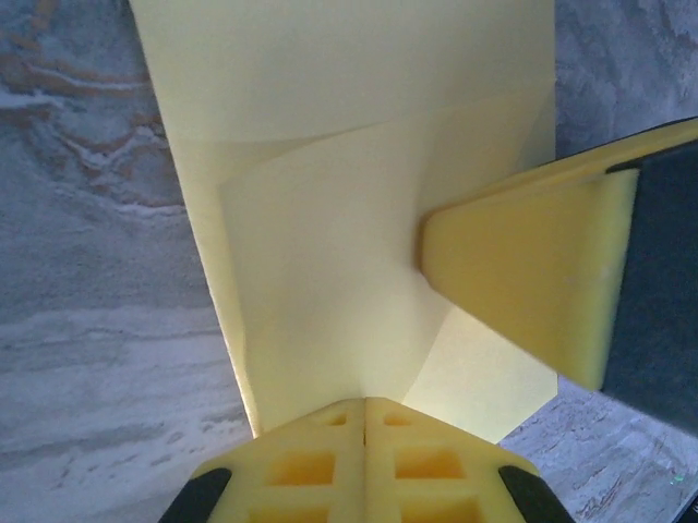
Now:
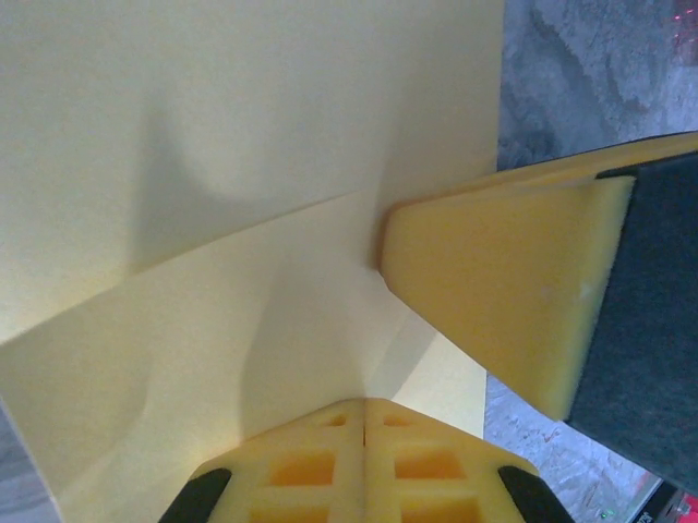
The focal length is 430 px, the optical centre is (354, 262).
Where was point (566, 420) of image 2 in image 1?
moved
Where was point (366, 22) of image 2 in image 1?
out of view
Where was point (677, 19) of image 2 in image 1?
out of view
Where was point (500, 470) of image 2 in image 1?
on the gripper
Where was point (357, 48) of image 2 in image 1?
out of view
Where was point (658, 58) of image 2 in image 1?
out of view
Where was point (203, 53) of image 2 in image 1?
out of view
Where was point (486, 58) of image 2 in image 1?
out of view
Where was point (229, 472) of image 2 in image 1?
on the gripper
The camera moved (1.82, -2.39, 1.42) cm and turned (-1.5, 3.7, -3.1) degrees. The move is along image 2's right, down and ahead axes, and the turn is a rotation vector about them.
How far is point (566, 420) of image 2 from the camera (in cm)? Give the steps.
In image 1: it moved, so can't triangulate
Depth: about 6.0 cm
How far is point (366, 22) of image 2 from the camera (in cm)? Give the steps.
In image 1: out of view, so can't triangulate
Depth: about 7.0 cm
